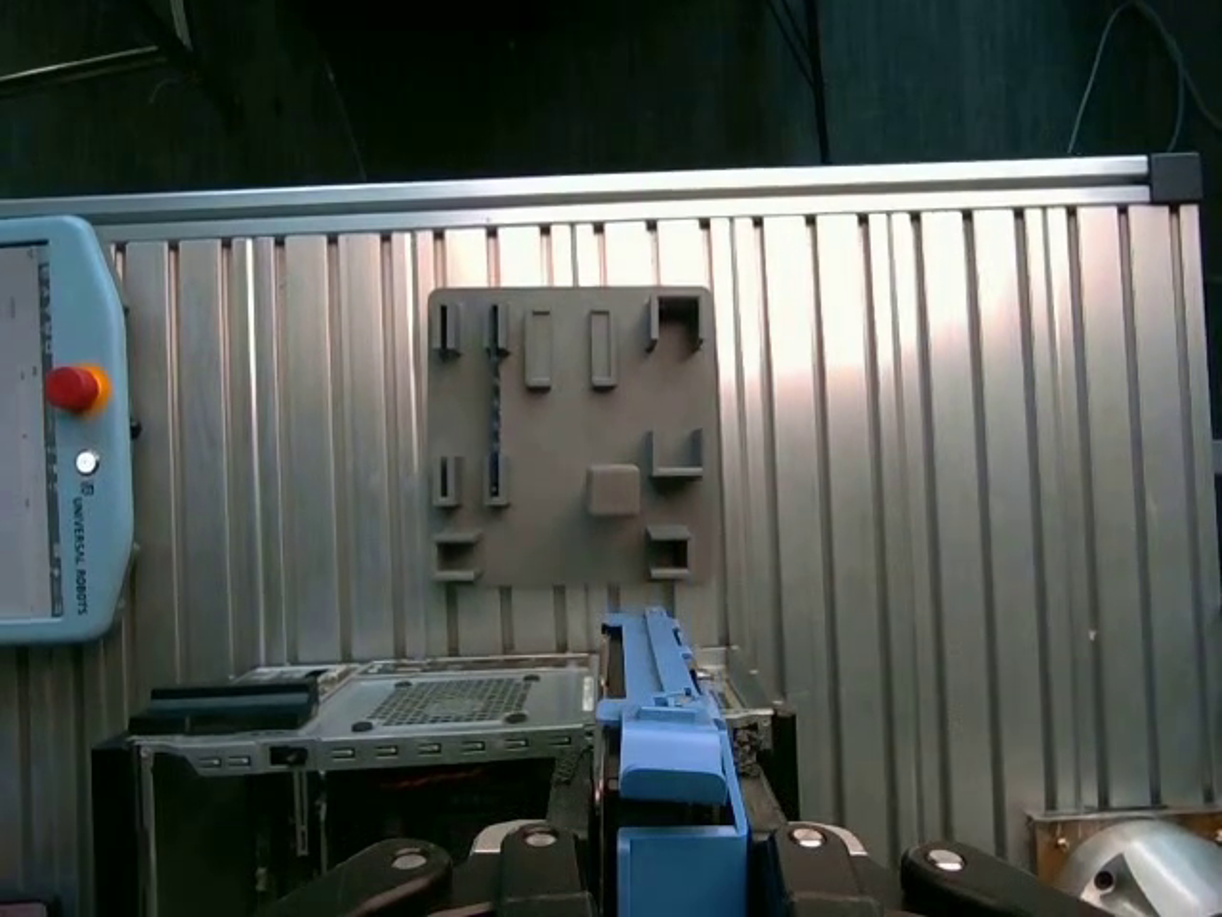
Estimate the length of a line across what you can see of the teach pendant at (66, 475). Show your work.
True span ≈ 29.1 cm
Edges: (66, 216), (66, 642)
Apparent span = 642 - 216 = 426 px
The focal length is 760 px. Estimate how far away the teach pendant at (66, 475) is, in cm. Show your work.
Depth = focal length · true span / apparent span = 760 · 29.1 / 426 = 51.9 cm
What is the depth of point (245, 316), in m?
0.56
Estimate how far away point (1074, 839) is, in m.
0.54
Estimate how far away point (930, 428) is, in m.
0.56
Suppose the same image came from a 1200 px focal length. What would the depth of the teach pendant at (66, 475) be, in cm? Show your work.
Depth = focal length · true span / apparent span = 1200 · 29.1 / 426 = 82.0 cm
